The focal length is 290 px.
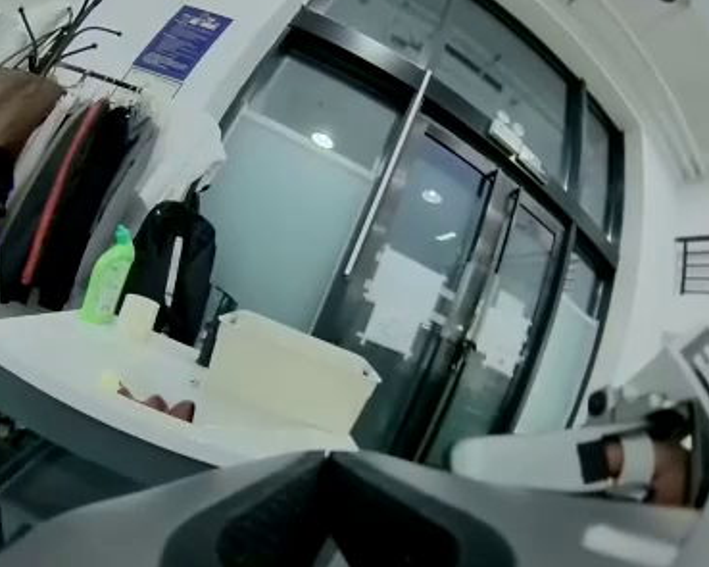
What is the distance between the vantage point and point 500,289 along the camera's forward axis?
79.48 inches

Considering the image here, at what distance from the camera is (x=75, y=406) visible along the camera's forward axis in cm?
27.7

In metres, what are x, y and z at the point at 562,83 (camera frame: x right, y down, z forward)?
(2.423, -2.327, 2.668)

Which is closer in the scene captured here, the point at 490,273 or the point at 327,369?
the point at 327,369

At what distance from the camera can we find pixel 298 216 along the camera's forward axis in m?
1.583

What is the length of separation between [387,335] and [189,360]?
1248mm

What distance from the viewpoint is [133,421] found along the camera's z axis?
0.303 m

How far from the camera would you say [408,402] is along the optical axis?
1761 mm

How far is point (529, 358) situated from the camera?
6.959 ft

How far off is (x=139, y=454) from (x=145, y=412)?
0.206ft

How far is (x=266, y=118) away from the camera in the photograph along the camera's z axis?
154.1cm

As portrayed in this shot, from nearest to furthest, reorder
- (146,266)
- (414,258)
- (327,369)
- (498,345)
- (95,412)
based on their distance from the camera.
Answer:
(95,412) → (327,369) → (146,266) → (414,258) → (498,345)

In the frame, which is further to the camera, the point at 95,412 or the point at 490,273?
the point at 490,273

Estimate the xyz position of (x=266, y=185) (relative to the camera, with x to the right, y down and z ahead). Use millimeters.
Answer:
(-480, -550, 1526)

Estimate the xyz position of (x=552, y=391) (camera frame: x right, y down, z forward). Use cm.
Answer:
(179.6, 93.1, 226.6)

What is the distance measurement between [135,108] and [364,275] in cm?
133.4

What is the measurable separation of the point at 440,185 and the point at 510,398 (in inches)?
66.54

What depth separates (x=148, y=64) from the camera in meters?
0.981

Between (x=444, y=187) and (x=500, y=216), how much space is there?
1.603ft

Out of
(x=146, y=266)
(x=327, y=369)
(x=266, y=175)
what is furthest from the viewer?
(x=266, y=175)

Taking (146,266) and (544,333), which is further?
(544,333)

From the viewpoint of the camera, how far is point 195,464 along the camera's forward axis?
0.327 metres

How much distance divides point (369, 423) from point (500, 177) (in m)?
1.920
